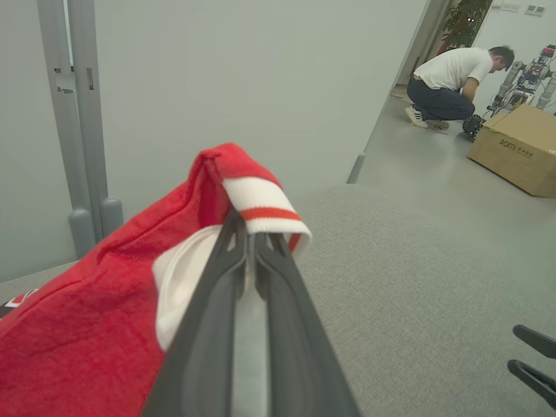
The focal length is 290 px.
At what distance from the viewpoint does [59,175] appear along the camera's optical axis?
45.7cm

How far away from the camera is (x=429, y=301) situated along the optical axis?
1.278 feet

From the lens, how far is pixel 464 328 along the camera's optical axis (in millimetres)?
367

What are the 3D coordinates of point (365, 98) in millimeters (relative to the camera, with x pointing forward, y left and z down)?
(993, -295, -378)

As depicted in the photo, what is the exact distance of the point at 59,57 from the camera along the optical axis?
376 millimetres

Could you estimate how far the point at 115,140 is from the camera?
502 millimetres

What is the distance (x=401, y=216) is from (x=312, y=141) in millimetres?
420

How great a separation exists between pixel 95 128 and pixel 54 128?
6.6cm

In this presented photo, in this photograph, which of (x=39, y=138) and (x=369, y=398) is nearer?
(x=369, y=398)

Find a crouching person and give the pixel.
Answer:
[444, 81]

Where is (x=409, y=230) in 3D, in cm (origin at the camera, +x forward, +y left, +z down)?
(55.3, -23.9, 4.0)

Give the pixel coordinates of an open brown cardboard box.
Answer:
[531, 150]

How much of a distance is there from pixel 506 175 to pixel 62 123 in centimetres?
328.0

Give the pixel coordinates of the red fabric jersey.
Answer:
(102, 324)

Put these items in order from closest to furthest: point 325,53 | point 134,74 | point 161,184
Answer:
point 134,74, point 161,184, point 325,53

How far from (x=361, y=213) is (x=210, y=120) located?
0.380 metres

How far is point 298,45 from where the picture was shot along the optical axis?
0.691 m

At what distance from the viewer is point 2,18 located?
1.015ft

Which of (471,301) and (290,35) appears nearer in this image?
(471,301)

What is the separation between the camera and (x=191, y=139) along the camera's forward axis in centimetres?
61.5
